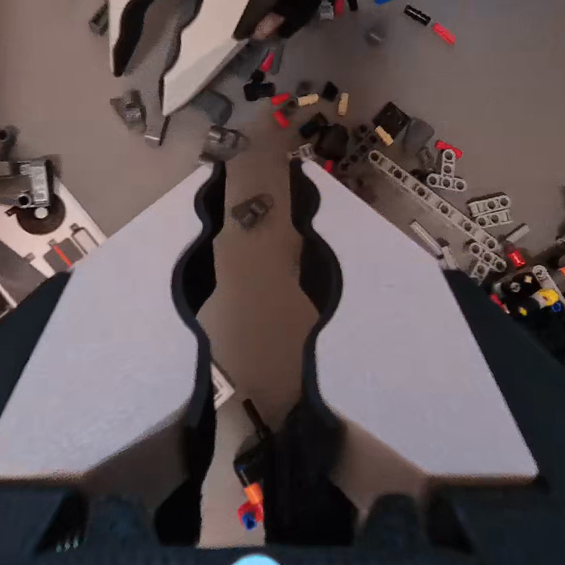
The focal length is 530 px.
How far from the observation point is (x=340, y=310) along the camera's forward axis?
8.7 cm

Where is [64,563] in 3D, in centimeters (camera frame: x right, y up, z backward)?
(-2.1, -2.6, -5.4)

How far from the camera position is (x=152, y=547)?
0.055 meters

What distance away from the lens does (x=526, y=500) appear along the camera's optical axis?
0.065 m

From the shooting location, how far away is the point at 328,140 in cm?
28.0

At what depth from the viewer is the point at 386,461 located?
0.068m

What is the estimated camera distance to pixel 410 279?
9.4 cm

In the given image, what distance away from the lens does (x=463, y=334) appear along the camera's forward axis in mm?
84

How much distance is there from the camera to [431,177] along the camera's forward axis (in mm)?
296

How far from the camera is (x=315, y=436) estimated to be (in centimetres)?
7.5
